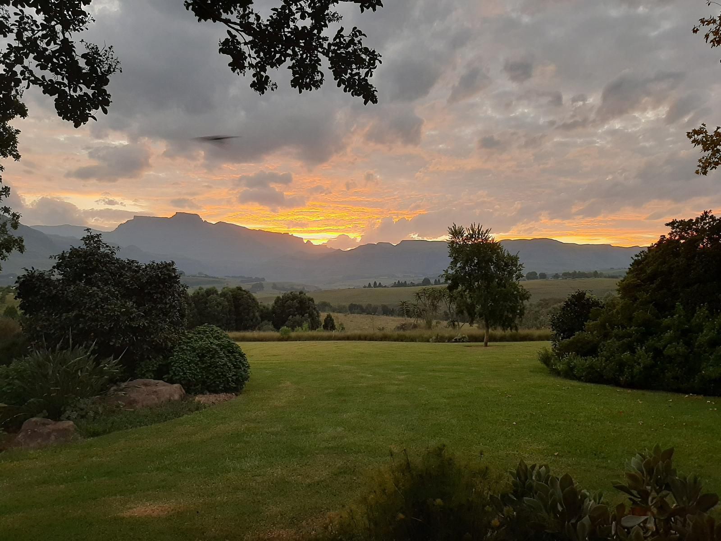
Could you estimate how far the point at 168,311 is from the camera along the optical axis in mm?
11844

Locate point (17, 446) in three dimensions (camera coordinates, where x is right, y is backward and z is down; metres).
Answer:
(-5.53, -7.25, 2.83)

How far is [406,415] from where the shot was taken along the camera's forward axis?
28.2ft

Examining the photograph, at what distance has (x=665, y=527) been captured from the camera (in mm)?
2299

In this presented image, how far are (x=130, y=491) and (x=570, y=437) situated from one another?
629cm

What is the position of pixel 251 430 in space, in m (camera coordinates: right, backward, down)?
(-1.87, -7.72, 2.75)

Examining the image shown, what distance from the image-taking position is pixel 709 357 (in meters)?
10.4

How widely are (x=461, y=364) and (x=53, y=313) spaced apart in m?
12.3

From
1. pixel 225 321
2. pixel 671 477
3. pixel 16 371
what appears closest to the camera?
pixel 671 477

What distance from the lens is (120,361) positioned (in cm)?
1121

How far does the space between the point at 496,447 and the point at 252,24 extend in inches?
253

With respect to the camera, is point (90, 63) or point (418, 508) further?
point (90, 63)

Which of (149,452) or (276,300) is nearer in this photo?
(149,452)

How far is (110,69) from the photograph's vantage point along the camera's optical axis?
5090mm

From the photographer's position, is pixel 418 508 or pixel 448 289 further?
pixel 448 289

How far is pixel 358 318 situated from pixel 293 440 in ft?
204

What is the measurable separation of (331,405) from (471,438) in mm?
3398

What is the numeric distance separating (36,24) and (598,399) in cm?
1146

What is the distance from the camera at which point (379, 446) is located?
6672 millimetres

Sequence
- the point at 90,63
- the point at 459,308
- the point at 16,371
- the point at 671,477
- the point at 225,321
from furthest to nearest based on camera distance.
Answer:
the point at 225,321, the point at 459,308, the point at 16,371, the point at 90,63, the point at 671,477

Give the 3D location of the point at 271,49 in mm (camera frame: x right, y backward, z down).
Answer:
(-1011, -5082, -2493)

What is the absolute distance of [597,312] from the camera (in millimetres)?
14133

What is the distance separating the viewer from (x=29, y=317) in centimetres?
1105
